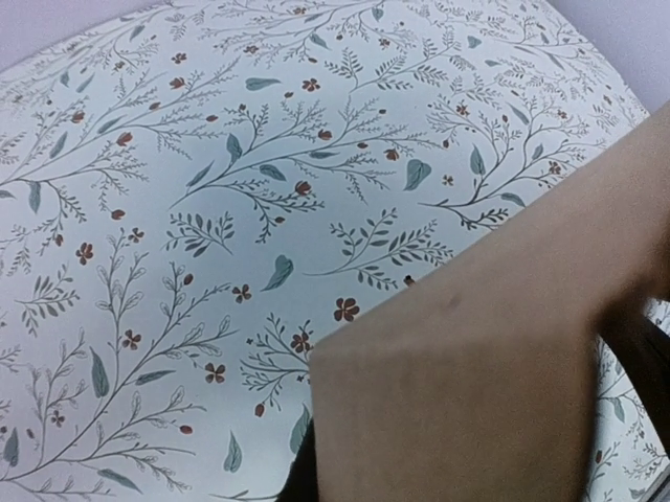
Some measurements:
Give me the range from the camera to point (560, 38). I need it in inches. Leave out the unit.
15.6
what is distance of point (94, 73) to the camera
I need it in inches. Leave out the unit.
11.6
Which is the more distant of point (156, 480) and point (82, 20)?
point (82, 20)
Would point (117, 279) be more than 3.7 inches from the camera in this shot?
yes
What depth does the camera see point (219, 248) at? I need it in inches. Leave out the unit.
9.3
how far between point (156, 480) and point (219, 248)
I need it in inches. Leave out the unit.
6.4
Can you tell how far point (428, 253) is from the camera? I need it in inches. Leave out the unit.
9.7
